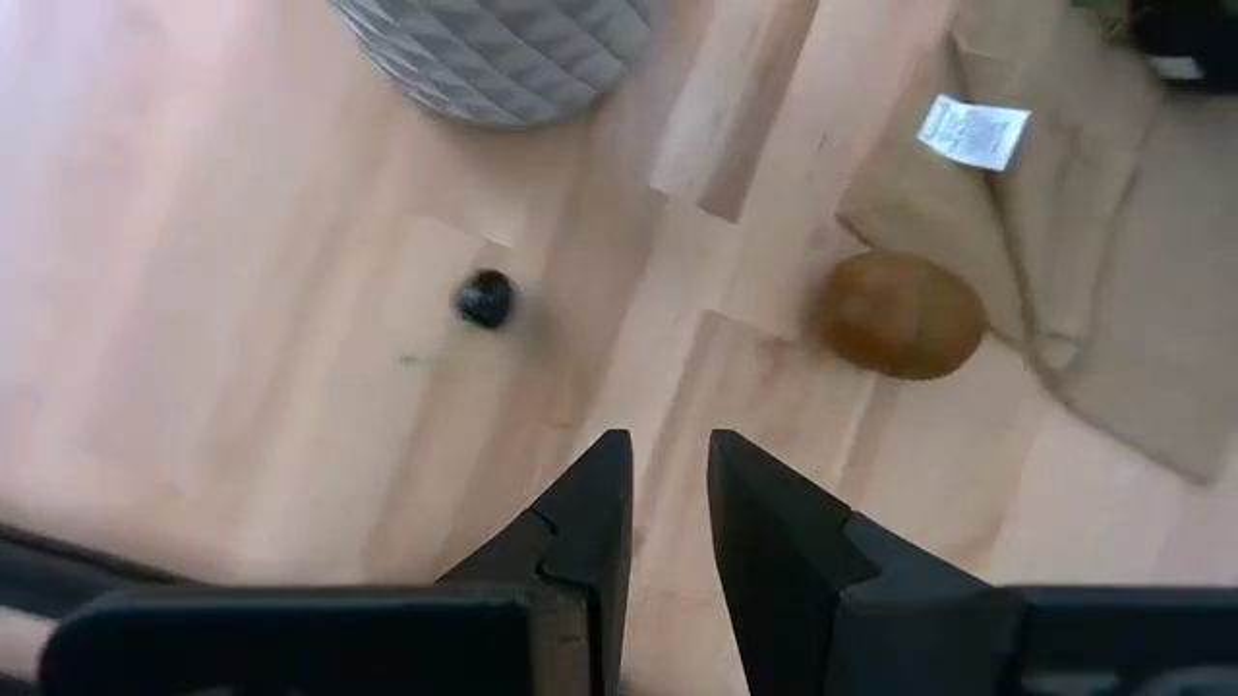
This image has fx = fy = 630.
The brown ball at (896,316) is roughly 7 cm across.
